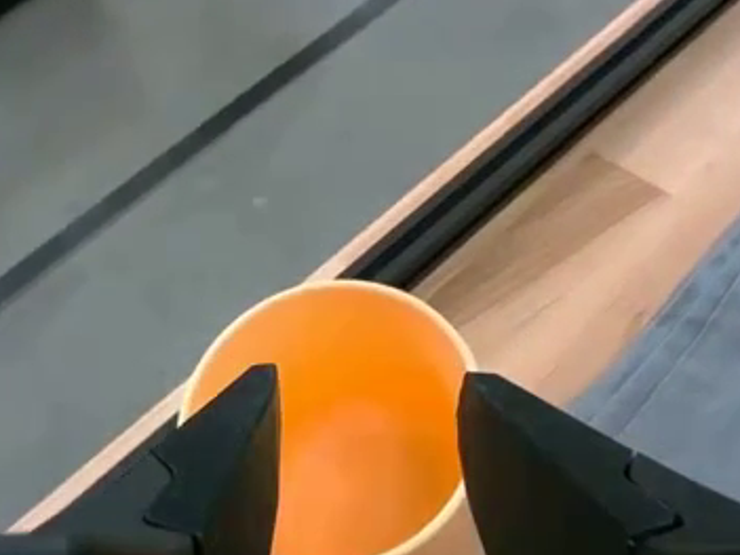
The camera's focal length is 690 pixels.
[request] Would a right-to-left scan of this photo reach the orange cup located at x=334, y=442 before the black frame rail located at x=618, y=62?
[reply] no
[request] To move the black frame rail located at x=618, y=62 toward the frame edge it is already nearest, should the wrist yaw left or right?
[reply] left
